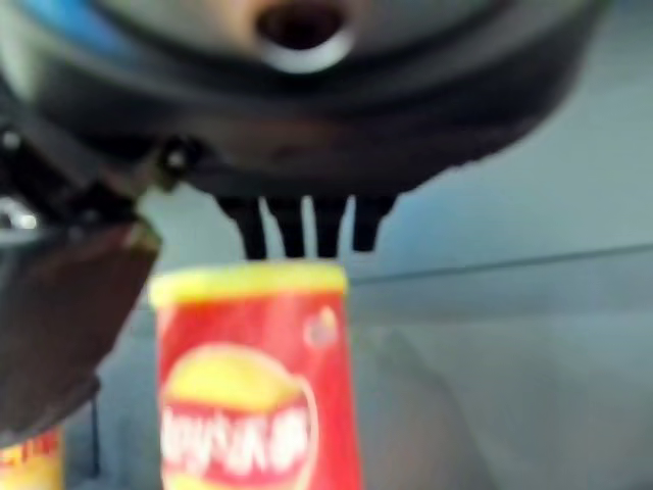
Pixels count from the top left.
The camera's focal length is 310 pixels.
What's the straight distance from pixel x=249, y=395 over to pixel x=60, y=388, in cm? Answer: 5.2
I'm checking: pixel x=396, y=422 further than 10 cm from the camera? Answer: Yep.
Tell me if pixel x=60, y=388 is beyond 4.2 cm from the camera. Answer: Yep.
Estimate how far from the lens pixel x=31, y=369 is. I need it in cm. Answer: 7.4
